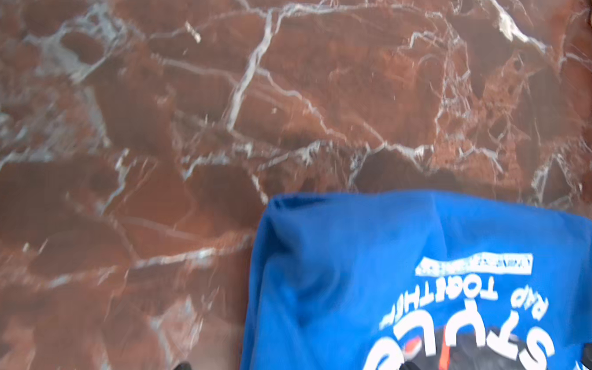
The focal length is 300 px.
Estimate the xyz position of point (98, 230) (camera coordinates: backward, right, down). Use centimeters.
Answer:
(-15.7, -10.6, 2.3)

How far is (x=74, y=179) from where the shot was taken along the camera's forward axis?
0.16 m

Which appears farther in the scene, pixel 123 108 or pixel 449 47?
pixel 449 47

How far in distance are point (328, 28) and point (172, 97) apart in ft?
0.39

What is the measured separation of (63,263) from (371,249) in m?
0.16

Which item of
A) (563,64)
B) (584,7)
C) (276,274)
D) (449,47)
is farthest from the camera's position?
(584,7)

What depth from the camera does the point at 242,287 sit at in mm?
177

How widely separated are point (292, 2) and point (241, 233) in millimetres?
151

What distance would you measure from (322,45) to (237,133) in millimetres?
87

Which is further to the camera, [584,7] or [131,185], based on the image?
[584,7]

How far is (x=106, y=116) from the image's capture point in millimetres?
166

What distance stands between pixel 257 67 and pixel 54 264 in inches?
6.10

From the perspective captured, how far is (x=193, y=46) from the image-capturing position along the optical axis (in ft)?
0.61

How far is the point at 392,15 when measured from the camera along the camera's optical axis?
241 mm

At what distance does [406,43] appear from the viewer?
24.3 centimetres

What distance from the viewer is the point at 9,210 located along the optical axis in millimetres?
146

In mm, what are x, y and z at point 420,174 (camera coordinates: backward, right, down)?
(-233, 97, -7)

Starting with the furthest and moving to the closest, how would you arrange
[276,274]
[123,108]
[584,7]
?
[584,7] > [123,108] > [276,274]

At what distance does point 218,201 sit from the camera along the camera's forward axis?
18.0cm

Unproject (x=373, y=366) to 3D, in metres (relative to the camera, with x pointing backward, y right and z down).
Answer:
(-0.169, 0.046, 0.102)

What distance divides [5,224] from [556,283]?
348 mm

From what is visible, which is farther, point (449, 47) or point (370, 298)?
point (449, 47)

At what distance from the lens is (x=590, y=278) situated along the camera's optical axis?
0.23 metres
